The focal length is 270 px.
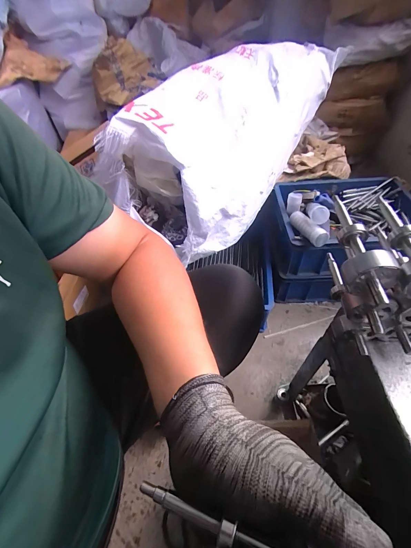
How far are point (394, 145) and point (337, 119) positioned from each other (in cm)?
29.8

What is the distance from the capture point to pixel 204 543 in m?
0.566

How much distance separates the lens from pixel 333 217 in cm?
74.0

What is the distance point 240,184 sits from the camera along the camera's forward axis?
670mm

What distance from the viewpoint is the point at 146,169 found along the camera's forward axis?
644mm

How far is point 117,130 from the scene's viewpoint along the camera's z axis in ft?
1.874

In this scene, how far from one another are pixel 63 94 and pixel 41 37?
218 mm

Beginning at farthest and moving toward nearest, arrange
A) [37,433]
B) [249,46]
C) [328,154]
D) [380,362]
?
[328,154], [249,46], [380,362], [37,433]

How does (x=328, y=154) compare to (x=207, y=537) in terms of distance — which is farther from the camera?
(x=328, y=154)

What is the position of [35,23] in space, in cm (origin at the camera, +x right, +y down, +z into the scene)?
(-73.9, -108.8, 117.5)

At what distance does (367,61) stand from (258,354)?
1291 millimetres

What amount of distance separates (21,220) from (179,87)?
63.8cm

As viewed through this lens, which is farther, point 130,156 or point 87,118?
point 87,118

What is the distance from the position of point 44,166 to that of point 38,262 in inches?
3.35

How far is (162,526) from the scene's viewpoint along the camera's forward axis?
23.35 inches

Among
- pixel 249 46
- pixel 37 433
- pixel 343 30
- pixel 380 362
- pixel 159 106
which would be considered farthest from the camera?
pixel 343 30

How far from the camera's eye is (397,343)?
360mm

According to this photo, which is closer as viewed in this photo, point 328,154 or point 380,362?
point 380,362

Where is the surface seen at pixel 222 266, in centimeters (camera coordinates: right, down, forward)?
(2.7, -1.1, 41.3)

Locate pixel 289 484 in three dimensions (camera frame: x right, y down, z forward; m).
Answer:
(0.048, 0.120, 0.155)

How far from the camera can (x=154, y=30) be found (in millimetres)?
1440

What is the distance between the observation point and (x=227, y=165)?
0.660 metres

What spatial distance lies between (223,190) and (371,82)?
1067 millimetres
